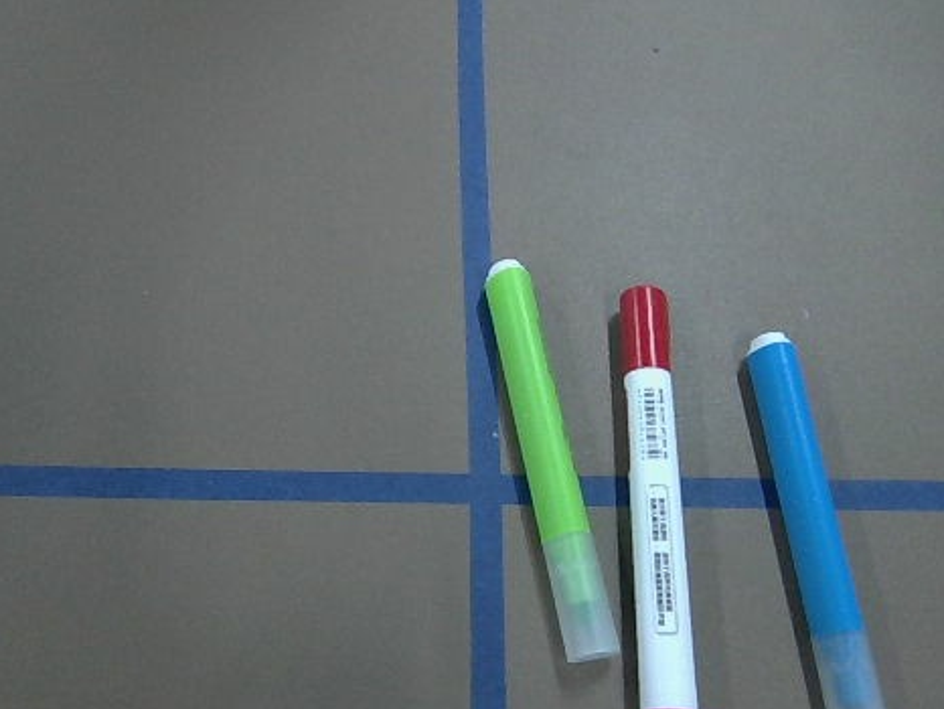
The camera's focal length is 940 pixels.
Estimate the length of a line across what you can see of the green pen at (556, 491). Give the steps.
Physical size ≈ 13.1 cm
Edge pixels: (504, 259), (594, 658)
Apparent size = √((594 − 504)² + (658 − 259)²) = 409 px
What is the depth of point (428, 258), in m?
0.33
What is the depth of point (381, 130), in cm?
35.1
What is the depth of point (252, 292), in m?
0.32
